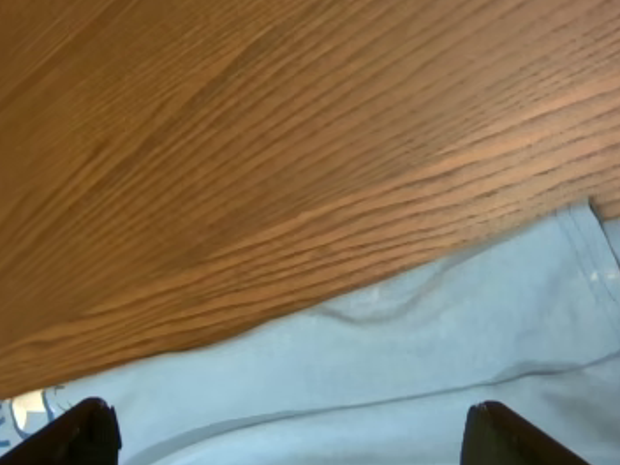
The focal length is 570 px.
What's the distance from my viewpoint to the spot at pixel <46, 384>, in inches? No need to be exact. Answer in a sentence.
The spot at pixel <46, 384> has a depth from the camera of 19 in.
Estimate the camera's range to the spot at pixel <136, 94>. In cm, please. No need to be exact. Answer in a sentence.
The camera sees the spot at pixel <136, 94> at a depth of 42 cm.
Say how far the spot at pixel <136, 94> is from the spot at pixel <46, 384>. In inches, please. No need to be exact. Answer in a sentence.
The spot at pixel <136, 94> and the spot at pixel <46, 384> sit about 10 in from each other.
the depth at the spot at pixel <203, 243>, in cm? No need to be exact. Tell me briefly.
The spot at pixel <203, 243> sits 40 cm from the camera.
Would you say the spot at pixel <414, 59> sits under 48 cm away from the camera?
Yes
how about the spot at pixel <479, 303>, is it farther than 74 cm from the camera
No
